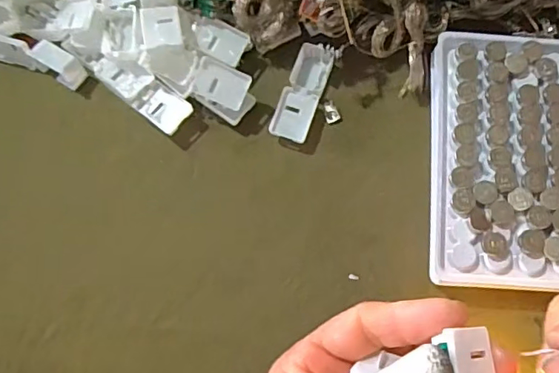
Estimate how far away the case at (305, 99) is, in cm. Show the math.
Endpoints: (320, 43), (284, 139)
Actual size ≈ 5.5 cm
Apparent size = sqrt((320 - 284)^2 + (139 - 43)^2) = 103 px
Focal length ≈ 530 px
Distance from the camera = focal length * actual size / apparent size = 530 * 5.5 / 103 = 28.3 cm
